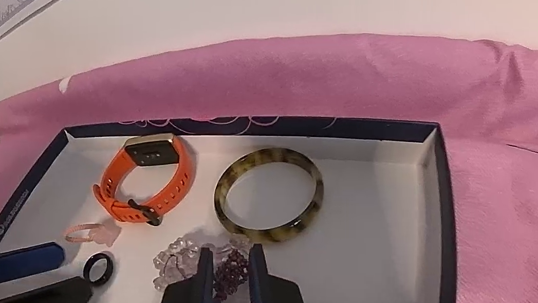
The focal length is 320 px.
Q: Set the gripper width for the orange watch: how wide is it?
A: That'd be about 2.6 inches.
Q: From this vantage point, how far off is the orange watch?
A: Close to 8.4 inches.
